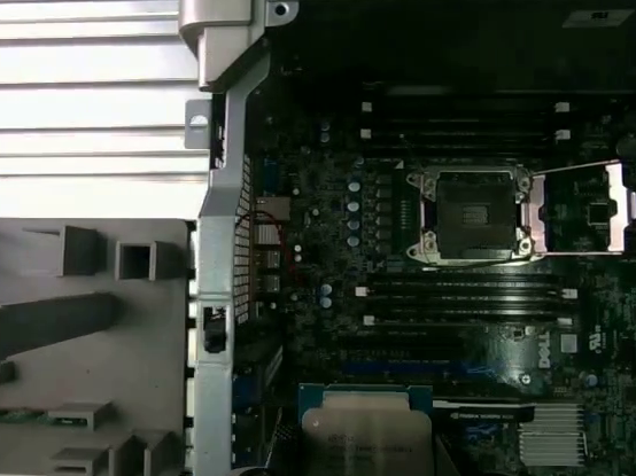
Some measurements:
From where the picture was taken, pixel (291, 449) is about 13.1 centimetres away.
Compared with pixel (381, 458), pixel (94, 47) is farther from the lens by 24.7 centimetres.
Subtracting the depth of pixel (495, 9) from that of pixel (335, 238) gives 13.1 centimetres.
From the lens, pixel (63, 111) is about 38.2 centimetres away.
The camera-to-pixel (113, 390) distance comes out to 35.9 centimetres.
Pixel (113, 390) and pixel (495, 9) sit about 36.8 centimetres from each other.
